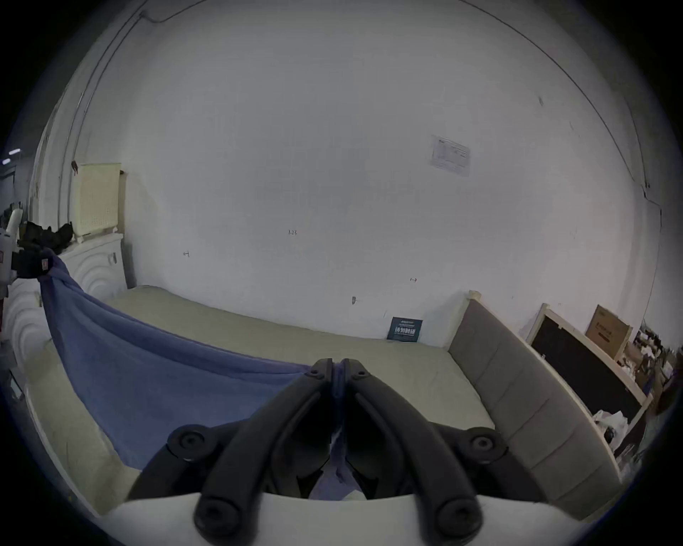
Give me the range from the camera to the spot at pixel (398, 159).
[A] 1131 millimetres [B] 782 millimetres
[B]

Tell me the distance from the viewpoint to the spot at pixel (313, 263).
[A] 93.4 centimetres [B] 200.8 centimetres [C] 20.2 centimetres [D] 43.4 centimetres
[A]

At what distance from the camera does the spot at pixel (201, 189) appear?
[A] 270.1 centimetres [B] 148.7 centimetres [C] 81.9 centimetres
[C]

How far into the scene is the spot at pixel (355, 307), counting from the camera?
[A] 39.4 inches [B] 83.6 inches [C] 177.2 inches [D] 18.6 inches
[A]

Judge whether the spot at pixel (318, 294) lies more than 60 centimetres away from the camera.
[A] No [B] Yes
[B]

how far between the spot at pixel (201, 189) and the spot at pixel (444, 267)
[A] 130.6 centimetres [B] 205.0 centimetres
[A]

